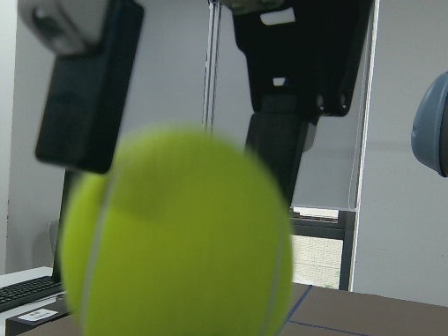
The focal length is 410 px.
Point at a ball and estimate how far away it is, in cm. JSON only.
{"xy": [175, 244], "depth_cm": 12.3}
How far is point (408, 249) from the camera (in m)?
2.218
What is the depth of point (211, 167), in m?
0.121
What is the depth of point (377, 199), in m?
2.268
